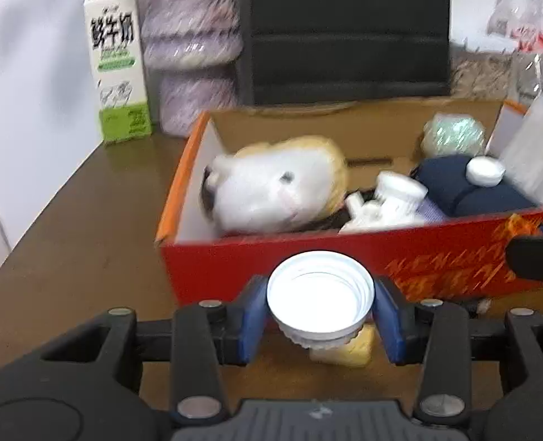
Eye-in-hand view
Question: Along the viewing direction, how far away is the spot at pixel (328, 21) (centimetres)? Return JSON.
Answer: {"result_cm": 46.4}

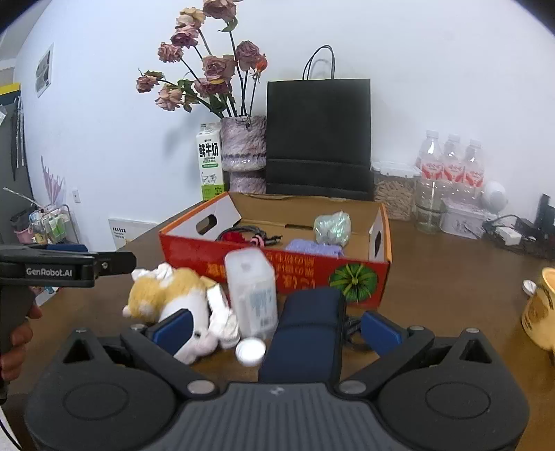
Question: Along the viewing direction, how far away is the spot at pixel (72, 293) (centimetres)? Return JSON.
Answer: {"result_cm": 34.5}

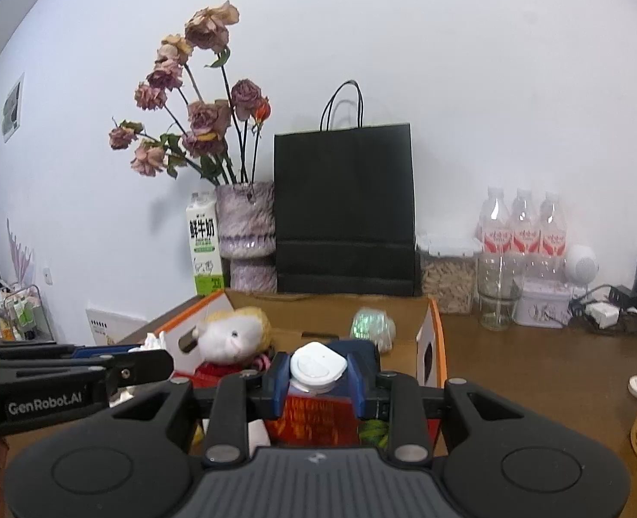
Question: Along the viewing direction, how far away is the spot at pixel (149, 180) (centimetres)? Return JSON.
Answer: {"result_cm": 81.5}

